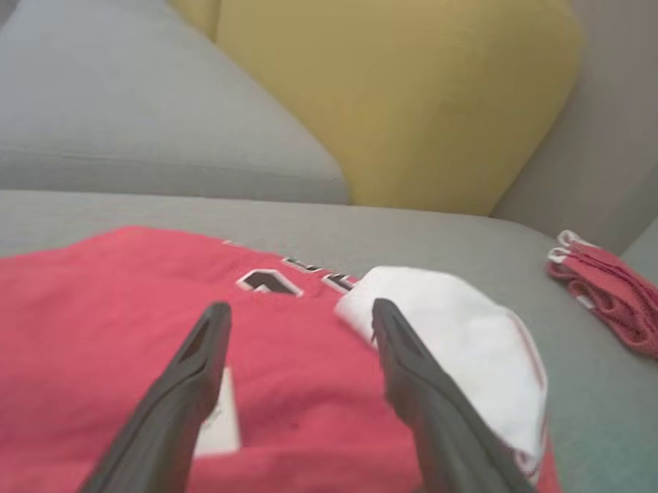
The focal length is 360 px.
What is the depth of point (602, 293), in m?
0.366
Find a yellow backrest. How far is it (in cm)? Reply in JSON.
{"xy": [425, 83], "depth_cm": 53.0}
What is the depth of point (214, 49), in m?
1.004
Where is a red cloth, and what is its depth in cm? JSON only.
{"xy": [651, 317], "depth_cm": 33.2}
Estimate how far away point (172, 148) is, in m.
0.462
